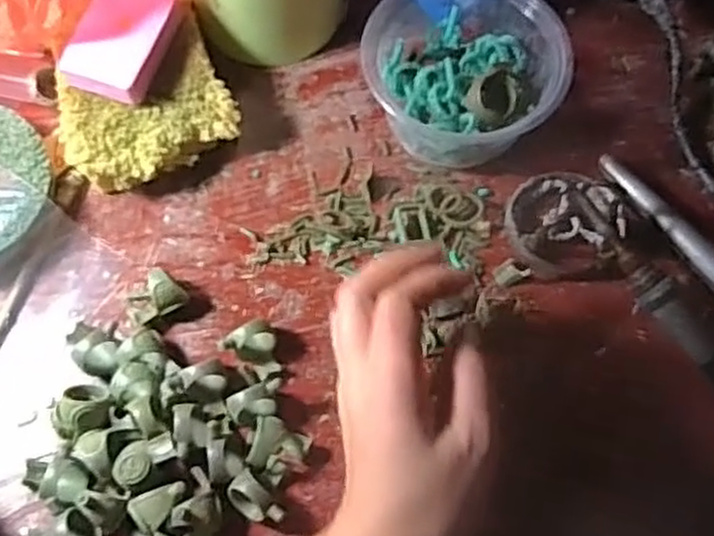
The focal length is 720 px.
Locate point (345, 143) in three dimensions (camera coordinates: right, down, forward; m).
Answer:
(-0.007, -0.077, 0.456)

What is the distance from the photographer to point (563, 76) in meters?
0.41

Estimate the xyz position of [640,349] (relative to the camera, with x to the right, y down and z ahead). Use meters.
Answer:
(0.158, 0.045, 0.400)

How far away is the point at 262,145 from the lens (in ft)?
1.49

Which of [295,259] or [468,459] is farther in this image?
[295,259]

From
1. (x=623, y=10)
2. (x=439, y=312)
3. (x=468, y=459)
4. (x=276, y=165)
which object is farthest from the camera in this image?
(x=623, y=10)

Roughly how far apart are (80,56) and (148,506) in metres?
0.24

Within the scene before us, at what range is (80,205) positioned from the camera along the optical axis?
1.421 feet

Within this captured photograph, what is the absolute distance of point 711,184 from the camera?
442 mm

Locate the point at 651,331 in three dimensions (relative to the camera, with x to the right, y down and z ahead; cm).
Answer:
(16.5, 3.6, 40.4)

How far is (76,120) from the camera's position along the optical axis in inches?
16.43

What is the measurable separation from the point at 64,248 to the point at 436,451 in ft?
0.85

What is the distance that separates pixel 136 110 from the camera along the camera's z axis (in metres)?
0.42

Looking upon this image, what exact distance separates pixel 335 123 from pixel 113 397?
0.21 metres

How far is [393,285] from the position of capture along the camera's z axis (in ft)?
1.06

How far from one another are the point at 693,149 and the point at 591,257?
10.5 centimetres

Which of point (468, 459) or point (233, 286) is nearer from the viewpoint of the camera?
point (468, 459)

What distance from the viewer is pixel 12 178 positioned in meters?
0.41

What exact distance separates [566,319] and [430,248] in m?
0.11

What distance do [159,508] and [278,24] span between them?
0.28 metres

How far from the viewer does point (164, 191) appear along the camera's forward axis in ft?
1.45

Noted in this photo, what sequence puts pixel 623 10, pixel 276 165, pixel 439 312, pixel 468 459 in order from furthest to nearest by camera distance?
pixel 623 10
pixel 276 165
pixel 439 312
pixel 468 459

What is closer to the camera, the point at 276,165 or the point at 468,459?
the point at 468,459
